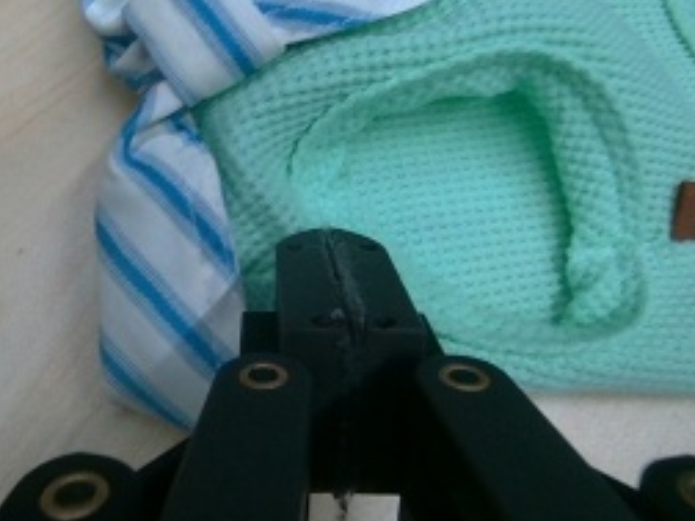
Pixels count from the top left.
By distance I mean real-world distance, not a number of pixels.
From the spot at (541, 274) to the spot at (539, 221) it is 1.2cm.
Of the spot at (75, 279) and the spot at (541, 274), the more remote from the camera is the spot at (541, 274).
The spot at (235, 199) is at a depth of 10.0cm.
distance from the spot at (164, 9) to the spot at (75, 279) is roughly 5.6cm
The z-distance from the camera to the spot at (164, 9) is 11.4cm.
